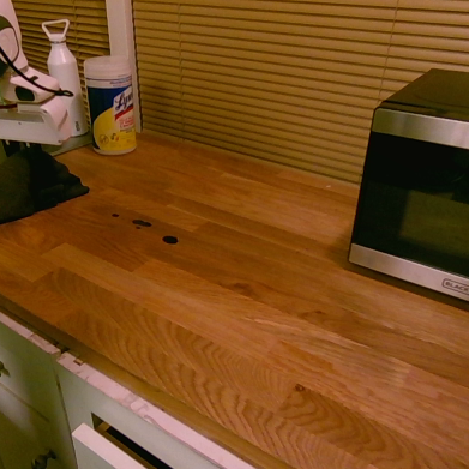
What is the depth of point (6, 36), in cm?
67.2
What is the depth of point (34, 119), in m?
0.796
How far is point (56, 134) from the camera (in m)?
0.796
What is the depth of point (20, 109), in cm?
78.7
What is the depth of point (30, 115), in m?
0.794
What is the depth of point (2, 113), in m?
0.807
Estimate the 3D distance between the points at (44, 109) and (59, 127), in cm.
3.5
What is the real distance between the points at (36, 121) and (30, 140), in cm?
4.3
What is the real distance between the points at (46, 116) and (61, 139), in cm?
4.3
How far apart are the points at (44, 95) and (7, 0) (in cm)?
14.1
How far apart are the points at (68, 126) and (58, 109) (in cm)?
3.6
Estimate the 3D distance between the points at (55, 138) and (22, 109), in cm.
6.9
